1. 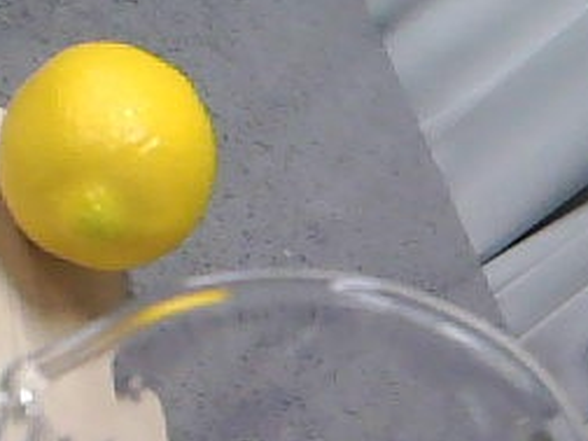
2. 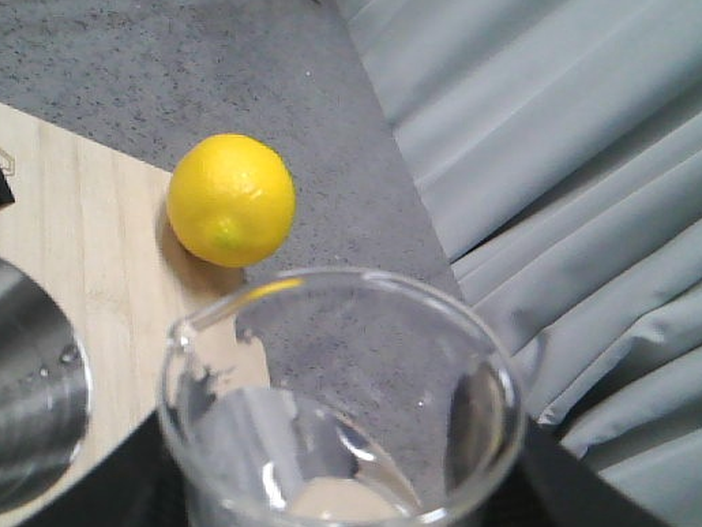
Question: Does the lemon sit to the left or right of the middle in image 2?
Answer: Left.

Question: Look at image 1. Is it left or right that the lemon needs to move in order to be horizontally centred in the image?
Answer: Right.

